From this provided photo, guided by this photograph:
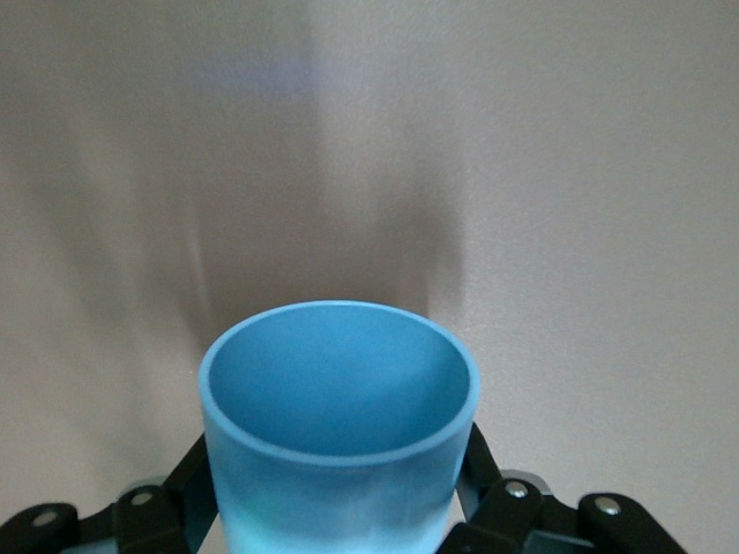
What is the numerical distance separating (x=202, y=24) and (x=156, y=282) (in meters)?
0.098

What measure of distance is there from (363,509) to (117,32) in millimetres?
172

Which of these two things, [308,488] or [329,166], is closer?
[308,488]

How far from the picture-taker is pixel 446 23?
159 mm

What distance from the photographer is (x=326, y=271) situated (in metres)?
0.183

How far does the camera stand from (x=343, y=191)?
17.2cm

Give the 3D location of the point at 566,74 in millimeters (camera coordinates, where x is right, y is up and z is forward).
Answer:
(73, 76, 166)

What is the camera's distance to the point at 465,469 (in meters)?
0.134

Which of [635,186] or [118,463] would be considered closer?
[635,186]

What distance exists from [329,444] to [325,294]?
0.059 meters

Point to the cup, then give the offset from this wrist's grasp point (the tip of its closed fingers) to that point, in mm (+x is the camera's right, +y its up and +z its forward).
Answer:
(340, 433), offset (-1, 3, 1)

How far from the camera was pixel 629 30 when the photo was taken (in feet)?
0.533

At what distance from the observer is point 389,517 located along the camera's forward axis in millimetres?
100

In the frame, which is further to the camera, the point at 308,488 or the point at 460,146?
the point at 460,146

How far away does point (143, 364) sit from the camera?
0.190 metres

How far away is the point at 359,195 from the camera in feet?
0.564

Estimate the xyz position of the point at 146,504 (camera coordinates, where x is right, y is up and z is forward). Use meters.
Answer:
(-0.055, -0.055, 0.107)

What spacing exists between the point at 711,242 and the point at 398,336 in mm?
145
